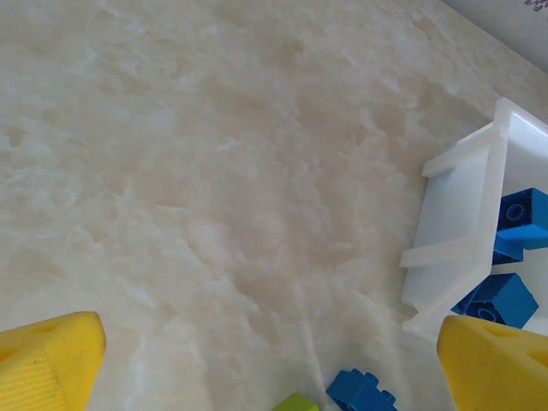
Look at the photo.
Operator: Getting the blue brick at (524, 209) to the small blue lego at (353, 390) means moving it which way on screen, right or left?
Robot: Left
Operator: From the camera's view, does the small blue lego at (353, 390) sit to the right or to the left of the white bin at (501, 160)?
Robot: Left
Operator: Would the fingertips go beyond being level with the small blue lego at (353, 390) if the gripper moved 6 inches the way it points? (Y/N)
Robot: Y
Operator: What's the vertical direction in the image for the gripper to retreat from the small blue lego at (353, 390)?
Robot: Up
Operator: Looking at the frame, which way is the small blue lego at (353, 390) from the white bin at (501, 160), up or down?
Robot: Down
